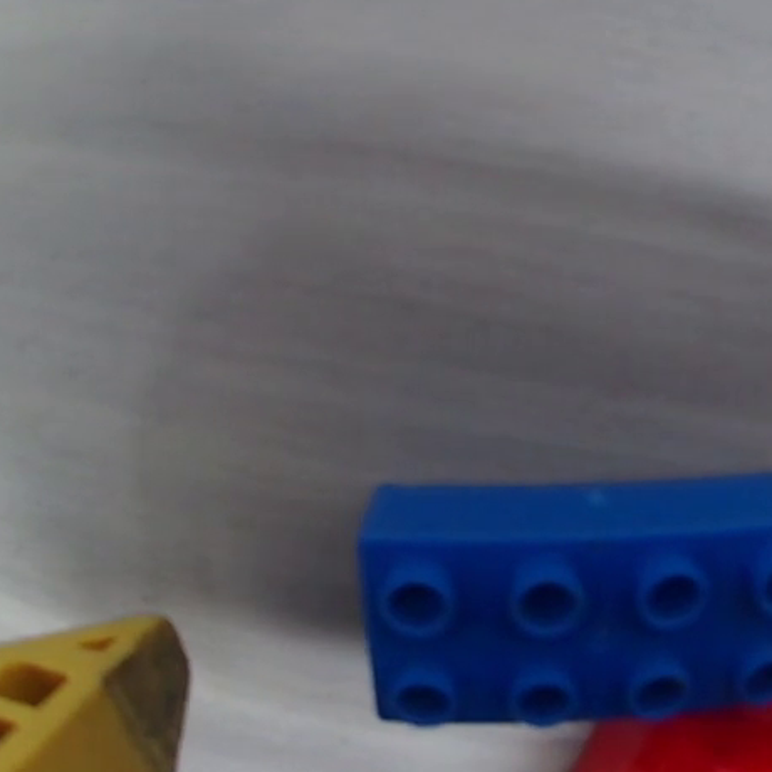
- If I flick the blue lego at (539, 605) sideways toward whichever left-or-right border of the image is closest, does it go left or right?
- Right
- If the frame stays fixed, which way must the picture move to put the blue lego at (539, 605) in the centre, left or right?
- Left
